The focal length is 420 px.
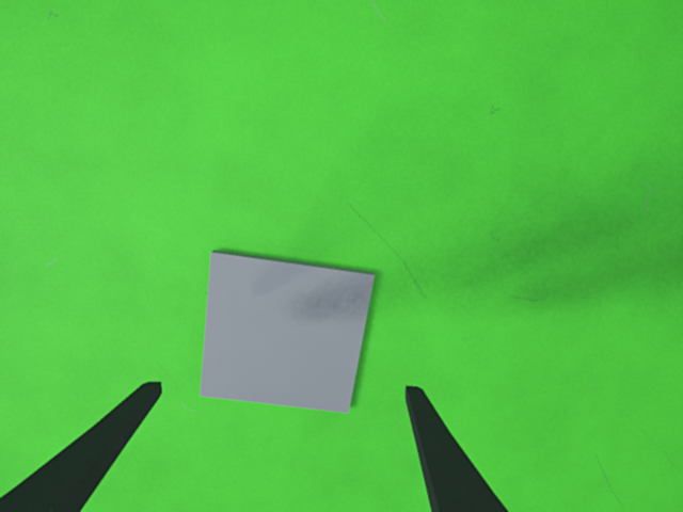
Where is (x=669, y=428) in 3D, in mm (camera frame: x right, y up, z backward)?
(123, -65, -159)

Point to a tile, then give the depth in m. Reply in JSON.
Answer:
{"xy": [283, 331], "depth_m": 0.140}

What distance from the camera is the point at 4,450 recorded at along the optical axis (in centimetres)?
15.2

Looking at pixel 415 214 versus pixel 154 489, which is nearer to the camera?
pixel 415 214

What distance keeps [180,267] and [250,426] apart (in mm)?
63

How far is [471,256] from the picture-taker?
0.453 feet

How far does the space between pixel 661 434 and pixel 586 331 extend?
5.6 cm

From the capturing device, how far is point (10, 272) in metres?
0.134

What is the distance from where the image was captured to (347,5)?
117 millimetres

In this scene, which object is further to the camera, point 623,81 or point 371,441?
point 371,441

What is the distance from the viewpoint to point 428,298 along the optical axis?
142 millimetres

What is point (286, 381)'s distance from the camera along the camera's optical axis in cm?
14.5

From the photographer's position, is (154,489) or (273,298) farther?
(154,489)

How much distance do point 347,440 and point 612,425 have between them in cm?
9.9

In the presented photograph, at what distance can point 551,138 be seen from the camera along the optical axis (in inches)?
5.06

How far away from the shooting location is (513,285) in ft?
0.464

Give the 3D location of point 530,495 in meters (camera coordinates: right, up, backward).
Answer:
(0.074, -0.093, -0.166)

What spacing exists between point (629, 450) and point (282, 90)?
18.0 cm
